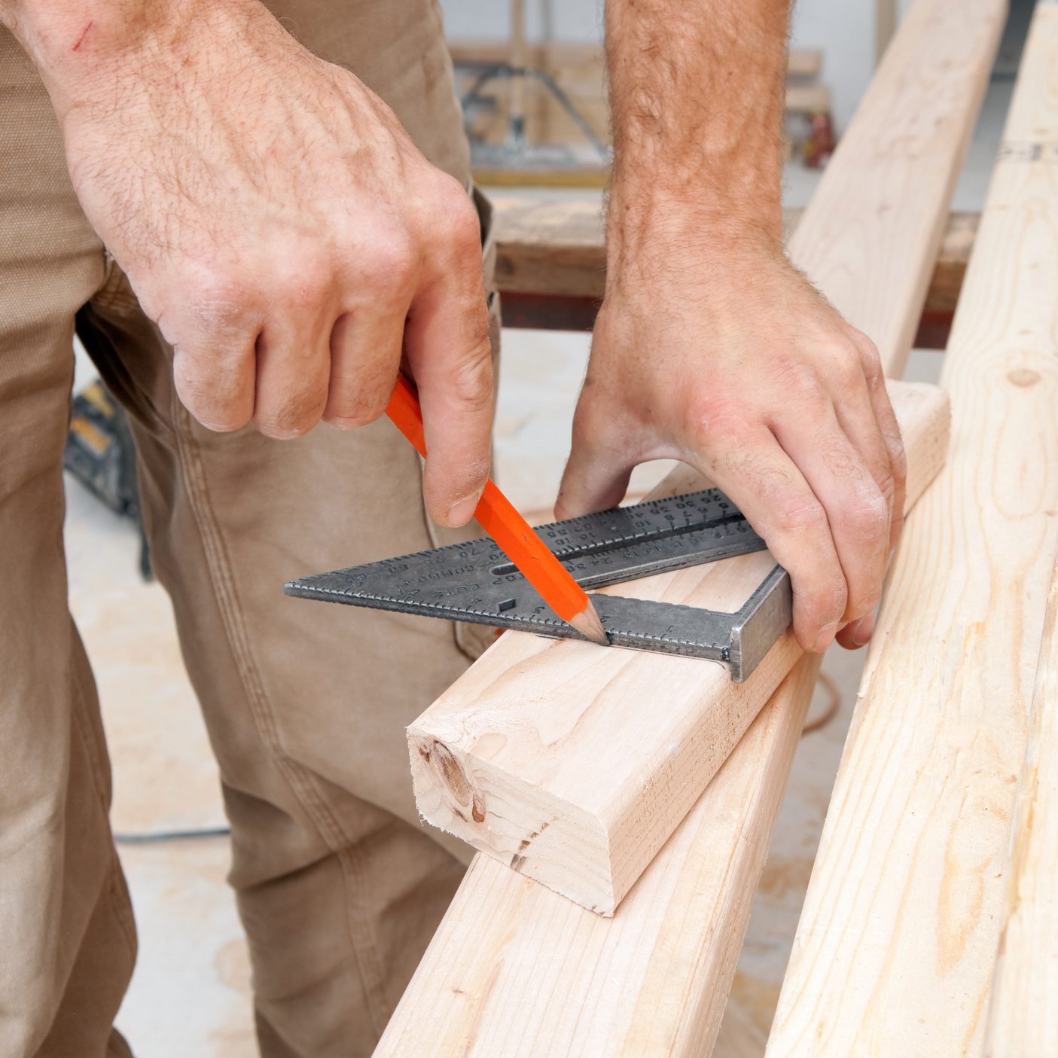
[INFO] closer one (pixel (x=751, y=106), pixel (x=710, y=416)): Pixel (x=710, y=416).
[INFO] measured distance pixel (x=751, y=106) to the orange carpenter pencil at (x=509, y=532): 0.294 metres.
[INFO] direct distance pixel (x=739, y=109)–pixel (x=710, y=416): 0.194 metres.
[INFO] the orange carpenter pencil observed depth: 0.683 metres.
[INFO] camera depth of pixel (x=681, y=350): 0.766 metres.
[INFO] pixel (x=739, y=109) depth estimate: 0.856 metres.
